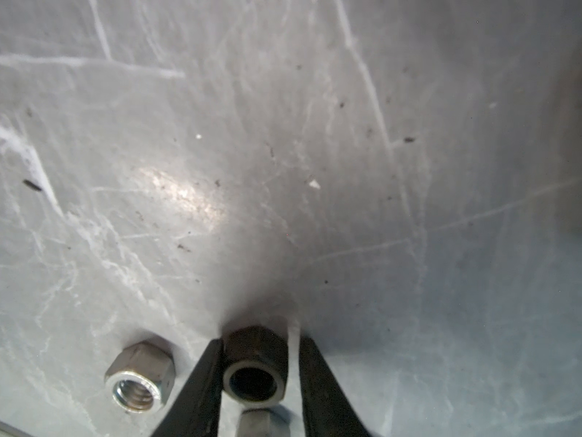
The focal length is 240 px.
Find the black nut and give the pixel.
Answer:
(255, 369)

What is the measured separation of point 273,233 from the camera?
8.0 cm

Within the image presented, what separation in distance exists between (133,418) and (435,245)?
15.6 cm

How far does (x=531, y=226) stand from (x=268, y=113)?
0.266ft

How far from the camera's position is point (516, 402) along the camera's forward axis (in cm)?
10.7

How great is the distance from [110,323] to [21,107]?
0.08 metres

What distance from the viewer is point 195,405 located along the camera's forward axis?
2.43 inches

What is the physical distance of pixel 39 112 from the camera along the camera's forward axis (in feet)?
0.21

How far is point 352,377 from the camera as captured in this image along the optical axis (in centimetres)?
10.4

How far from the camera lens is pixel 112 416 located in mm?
117

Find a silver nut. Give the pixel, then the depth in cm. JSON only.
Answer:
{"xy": [139, 378], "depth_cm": 8.8}

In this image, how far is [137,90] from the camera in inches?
2.47

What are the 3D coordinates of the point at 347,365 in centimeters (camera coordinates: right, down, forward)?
(2.2, 5.4, 10.1)

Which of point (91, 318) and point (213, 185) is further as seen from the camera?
point (91, 318)

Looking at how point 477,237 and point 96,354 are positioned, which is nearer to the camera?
point 477,237

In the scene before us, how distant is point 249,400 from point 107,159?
95 millimetres

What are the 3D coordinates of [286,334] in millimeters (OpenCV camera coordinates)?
(-2, 41, 96)

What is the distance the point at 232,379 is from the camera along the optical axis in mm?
91
